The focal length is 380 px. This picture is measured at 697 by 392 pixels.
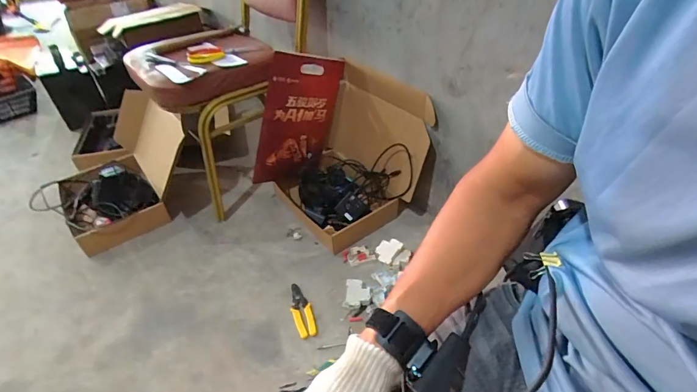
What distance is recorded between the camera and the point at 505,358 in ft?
1.174

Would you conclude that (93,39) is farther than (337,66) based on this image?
Yes

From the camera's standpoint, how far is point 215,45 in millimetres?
1303

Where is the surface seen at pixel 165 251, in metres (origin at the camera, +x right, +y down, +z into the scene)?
(-0.605, 0.184, 1.246)

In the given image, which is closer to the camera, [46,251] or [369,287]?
[369,287]

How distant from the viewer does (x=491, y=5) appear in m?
0.739

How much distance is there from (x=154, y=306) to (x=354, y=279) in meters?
0.561

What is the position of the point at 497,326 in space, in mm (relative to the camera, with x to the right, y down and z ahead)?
(149, 130, 377)

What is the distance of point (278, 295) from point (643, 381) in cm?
91.6

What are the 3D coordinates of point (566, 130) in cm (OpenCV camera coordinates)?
(16.5, -4.9, 28.6)

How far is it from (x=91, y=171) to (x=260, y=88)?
2.702 ft

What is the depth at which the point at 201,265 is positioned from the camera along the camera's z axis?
1152 millimetres

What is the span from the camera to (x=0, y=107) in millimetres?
2092

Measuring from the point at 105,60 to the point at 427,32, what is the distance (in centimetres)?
191.2

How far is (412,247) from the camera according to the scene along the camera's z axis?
1.207 m

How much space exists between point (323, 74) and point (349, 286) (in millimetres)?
673

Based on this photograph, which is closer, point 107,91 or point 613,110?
point 613,110

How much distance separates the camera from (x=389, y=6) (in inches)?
38.94

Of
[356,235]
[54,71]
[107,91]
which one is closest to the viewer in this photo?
[356,235]

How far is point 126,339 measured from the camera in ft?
3.198

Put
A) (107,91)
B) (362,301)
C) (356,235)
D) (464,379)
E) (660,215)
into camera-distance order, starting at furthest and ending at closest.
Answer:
1. (107,91)
2. (356,235)
3. (362,301)
4. (464,379)
5. (660,215)

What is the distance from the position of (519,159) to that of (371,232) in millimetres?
870

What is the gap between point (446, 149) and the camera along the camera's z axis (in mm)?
1036
